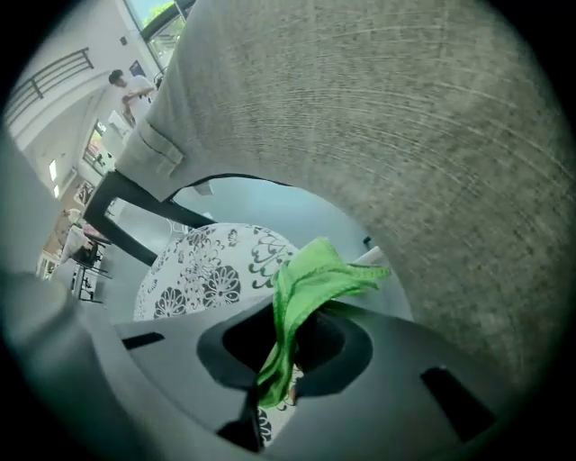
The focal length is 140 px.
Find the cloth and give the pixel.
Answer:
[310,284]

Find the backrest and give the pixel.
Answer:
(405, 135)

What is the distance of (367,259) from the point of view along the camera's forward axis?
0.380 metres

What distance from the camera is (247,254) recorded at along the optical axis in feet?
0.655

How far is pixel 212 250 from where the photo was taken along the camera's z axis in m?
0.213

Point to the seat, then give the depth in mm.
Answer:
[207,271], 197 mm

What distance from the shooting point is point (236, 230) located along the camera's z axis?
0.756ft

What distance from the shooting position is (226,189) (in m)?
1.050

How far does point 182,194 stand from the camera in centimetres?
118.4

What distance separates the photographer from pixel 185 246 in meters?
0.229

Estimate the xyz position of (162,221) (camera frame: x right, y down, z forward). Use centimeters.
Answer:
(-119.6, -7.7, 104.8)

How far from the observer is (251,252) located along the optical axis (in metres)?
0.201

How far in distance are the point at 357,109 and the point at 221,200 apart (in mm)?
1068

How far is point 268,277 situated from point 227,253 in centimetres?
8.1

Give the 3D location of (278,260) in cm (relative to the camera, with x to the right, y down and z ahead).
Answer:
(-1.1, 4.5, 19.1)

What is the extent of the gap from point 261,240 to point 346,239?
590 millimetres

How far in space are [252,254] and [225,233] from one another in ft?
0.232
